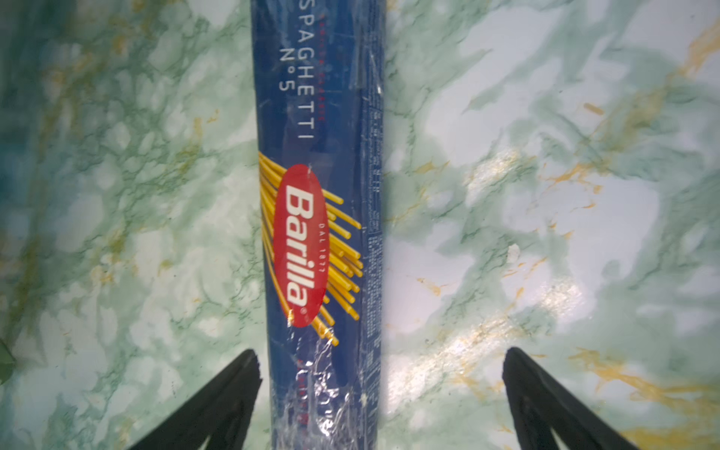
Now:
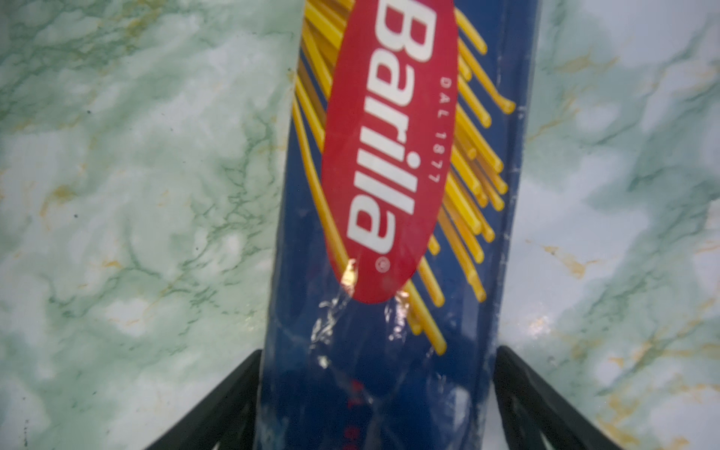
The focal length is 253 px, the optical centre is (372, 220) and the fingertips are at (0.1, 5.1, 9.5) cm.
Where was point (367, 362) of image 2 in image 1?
[302, 351]
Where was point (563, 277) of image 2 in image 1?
[428, 295]
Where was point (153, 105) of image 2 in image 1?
[201, 211]
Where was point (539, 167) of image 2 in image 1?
[410, 233]
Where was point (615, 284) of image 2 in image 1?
[458, 297]
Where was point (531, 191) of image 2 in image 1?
[407, 247]
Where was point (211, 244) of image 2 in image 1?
[243, 287]
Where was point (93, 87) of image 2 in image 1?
[169, 204]
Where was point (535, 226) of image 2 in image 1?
[410, 267]
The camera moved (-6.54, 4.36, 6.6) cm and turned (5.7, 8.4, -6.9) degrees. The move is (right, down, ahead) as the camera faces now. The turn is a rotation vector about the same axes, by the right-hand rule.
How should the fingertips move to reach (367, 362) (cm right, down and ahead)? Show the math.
Match in image 1: (302, 351)
Lens distortion: small
Without the rotation = (302, 351) rotated by (-5.7, -8.4, 6.9) degrees = (235, 381)
Parallax in x = 235 - 367 = -132 px
Pixels from centre = 235 - 372 = -137 px
Depth = (focal length * move right - pixels from centre * move ahead) / parallax = (253 * (-6.54) - (-137) * 6.6) / (-132) = (-1654.62 - (-904.2)) / (-132) = -750.42 / (-132) = 5.7 cm
Right of the camera: about -0.1 cm
Down from the camera: about 3.0 cm
Offset = (right, down, depth) - fingertips = (-0.1, 3.0, 5.7) - (0.1, 5.1, 9.5) = (-0.2, -2.1, -3.8) cm
Would the fingertips close on that exact spot? no
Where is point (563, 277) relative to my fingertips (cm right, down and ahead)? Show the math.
Match in image 1: (428, 295)
Lens distortion: small
Without the rotation = (428, 295) rotated by (-5.7, -8.4, 6.9) degrees = (380, 326)
Parallax in x = 380 - 563 = -183 px
Pixels from centre = 380 - 372 = 8 px
Depth = (focal length * move right - pixels from centre * move ahead) / parallax = (253 * (-6.54) - 8 * 6.6) / (-183) = (-1654.62 - 52.8) / (-183) = -1707.42 / (-183) = 9.3 cm
Right of the camera = (x - centre x) * depth / focal length = (563 - 372) * 9.3 / 253 = 7.0 cm
Down from the camera = (y - centre y) * depth / focal length = (277 - 220) * 9.3 / 253 = 2.1 cm
Offset = (right, down, depth) - fingertips = (7.0, 2.1, 9.3) - (0.1, 5.1, 9.5) = (6.9, -3.0, -0.2) cm
Would the fingertips close on that exact spot? no
